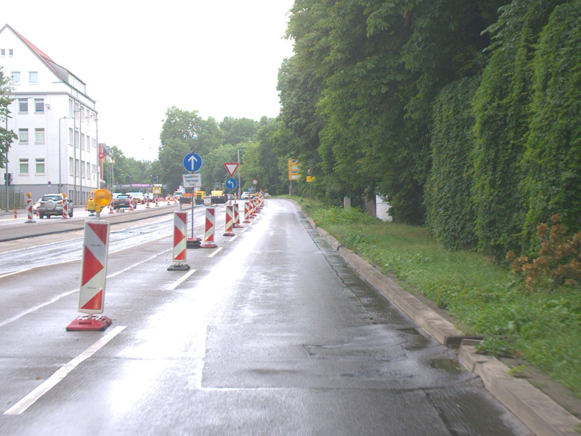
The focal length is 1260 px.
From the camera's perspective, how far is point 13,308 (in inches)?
662

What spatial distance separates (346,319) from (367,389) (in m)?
5.79

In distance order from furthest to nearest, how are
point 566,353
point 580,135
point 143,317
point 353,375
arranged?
point 580,135
point 143,317
point 353,375
point 566,353

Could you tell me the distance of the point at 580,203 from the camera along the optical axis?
1796cm

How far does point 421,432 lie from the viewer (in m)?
8.30

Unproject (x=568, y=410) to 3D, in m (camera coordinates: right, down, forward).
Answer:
(1.84, 1.27, 8.31)

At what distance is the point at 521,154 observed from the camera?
22577 millimetres

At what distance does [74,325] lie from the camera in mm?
14696

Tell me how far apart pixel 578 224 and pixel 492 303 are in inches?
143

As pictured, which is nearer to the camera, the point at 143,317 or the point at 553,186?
the point at 143,317

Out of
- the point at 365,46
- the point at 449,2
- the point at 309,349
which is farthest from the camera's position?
the point at 365,46

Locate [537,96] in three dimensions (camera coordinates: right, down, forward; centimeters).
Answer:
(436, -214, 2219)

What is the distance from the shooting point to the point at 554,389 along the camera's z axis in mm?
9210

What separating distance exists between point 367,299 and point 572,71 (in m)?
4.52

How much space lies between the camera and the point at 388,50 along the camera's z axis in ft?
111

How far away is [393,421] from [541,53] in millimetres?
13325

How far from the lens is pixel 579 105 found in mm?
17852

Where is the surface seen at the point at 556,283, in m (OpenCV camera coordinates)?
(3.65, 0.89, 17.24)

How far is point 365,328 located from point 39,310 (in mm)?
4675

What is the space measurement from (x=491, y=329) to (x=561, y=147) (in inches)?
228

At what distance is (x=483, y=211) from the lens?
28.7 metres

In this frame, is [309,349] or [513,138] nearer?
[309,349]

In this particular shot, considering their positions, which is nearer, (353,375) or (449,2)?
(353,375)
